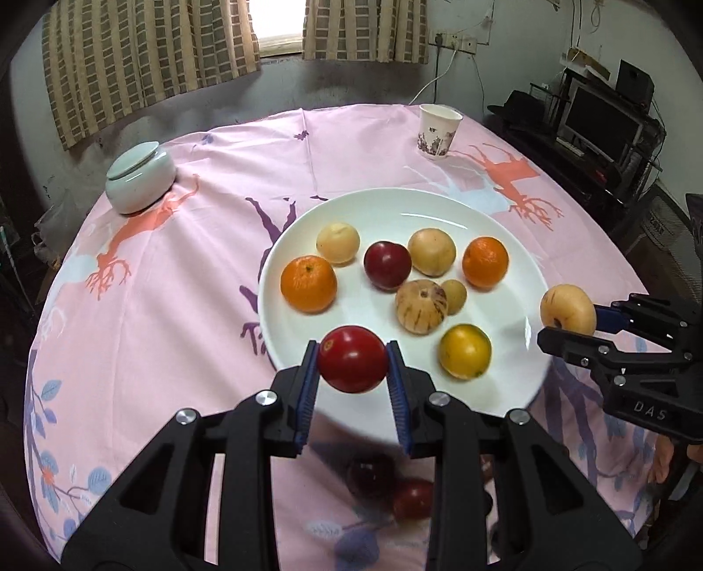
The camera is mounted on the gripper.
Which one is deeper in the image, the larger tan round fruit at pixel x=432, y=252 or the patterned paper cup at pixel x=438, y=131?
the patterned paper cup
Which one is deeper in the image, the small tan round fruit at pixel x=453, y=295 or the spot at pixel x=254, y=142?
the spot at pixel x=254, y=142
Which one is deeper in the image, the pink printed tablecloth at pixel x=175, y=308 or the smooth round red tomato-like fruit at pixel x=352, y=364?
the pink printed tablecloth
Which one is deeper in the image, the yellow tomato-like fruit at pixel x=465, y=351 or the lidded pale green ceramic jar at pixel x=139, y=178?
the lidded pale green ceramic jar
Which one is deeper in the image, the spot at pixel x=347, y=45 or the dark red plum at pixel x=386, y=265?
the spot at pixel x=347, y=45
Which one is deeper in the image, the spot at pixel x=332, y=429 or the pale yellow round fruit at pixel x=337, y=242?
the pale yellow round fruit at pixel x=337, y=242
